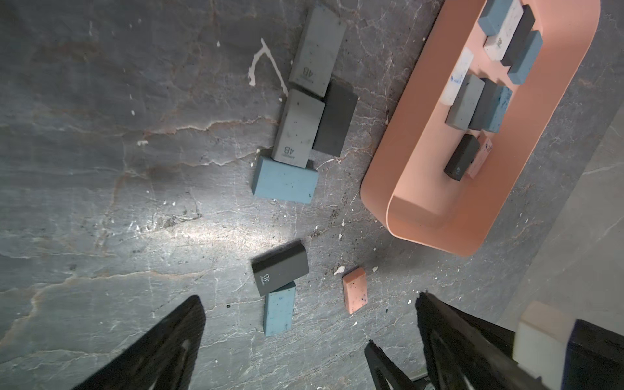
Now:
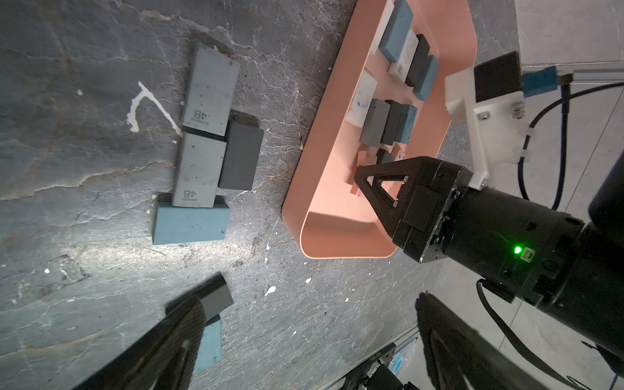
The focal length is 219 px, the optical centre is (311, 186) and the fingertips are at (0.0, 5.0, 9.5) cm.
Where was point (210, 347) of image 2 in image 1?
[284, 313]
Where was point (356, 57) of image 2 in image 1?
[461, 25]
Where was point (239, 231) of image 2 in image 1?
[321, 200]
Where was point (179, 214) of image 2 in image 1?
[278, 169]
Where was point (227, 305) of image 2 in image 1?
[301, 274]
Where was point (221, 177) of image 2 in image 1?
[316, 138]
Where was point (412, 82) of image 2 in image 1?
[510, 60]
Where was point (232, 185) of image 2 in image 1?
[324, 148]
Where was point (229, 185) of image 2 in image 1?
[322, 148]
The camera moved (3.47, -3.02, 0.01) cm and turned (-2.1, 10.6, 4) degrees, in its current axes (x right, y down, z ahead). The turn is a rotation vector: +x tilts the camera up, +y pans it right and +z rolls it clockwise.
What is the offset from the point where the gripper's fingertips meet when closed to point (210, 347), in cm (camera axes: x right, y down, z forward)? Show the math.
Same point in image 1: (284, 313)
Lens distortion: small
Without the rotation = (284, 313) rotated by (2.1, -10.6, -4) degrees = (251, 310)
Disparity in x = 251 - 210 = 41 px
Pixels from centre = 251 - 311 = -60 px
Depth = (focal length * move right - pixels from centre * move ahead) / disparity = (219 * 3.47 - (-60) * 0.01) / 41 = (759.93 - (-0.6)) / 41 = 760.53 / 41 = 18.5 cm
Right of the camera: about -8.6 cm
Down from the camera: about 12.8 cm
Offset = (right, down, depth) - fingertips = (-8.6, 12.8, 18.5) - (0.0, 5.0, 9.5) = (-8.6, 7.8, 9.0) cm
If I closed now, would that point be between the fingertips? no
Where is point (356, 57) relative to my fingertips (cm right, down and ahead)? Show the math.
Same point in image 1: (461, 25)
Lens distortion: small
Without the rotation = (461, 25) rotated by (2.1, -10.6, -4) degrees = (400, 21)
Disparity in x = 400 - 356 = 44 px
Pixels from centre = 400 - 311 = 89 px
Depth = (focal length * move right - pixels from centre * move ahead) / disparity = (219 * 3.47 - 89 * 0.01) / 44 = (759.93 - 0.89) / 44 = 759.04 / 44 = 17.3 cm
Right of the camera: about 3.6 cm
Down from the camera: about -9.6 cm
Offset = (right, down, depth) - fingertips = (3.6, -9.6, 17.3) - (0.0, 5.0, 9.5) = (3.6, -14.6, 7.8) cm
If I closed now, would that point be between the fingertips? no
